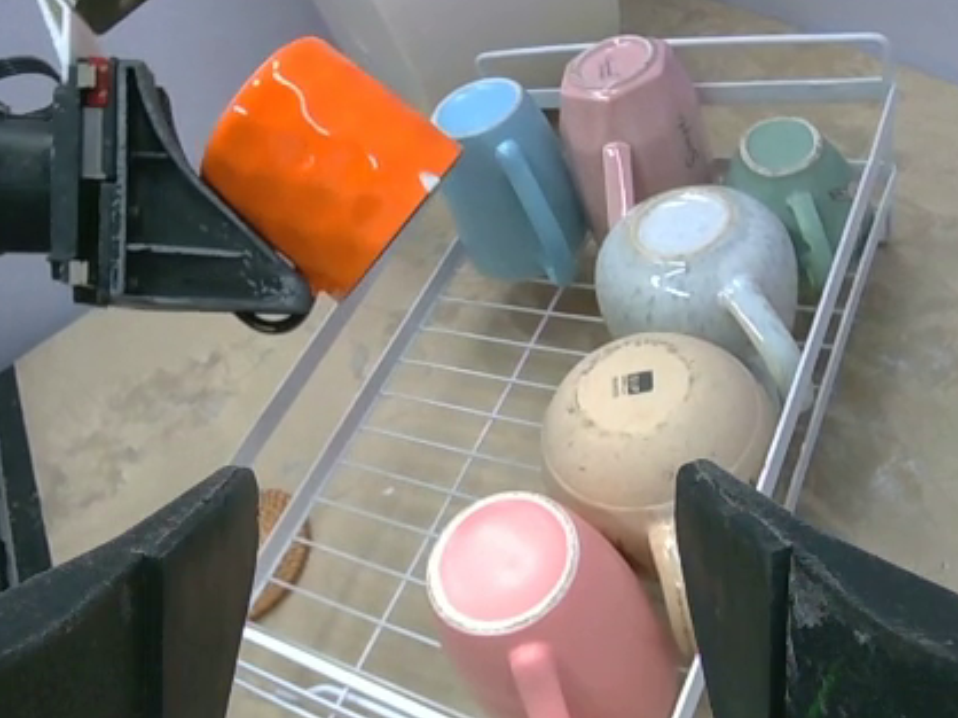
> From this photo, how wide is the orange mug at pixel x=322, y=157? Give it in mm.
84 millimetres
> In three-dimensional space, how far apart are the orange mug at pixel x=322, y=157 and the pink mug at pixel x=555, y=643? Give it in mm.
210 millimetres
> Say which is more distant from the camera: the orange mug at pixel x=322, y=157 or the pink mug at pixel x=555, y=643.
the orange mug
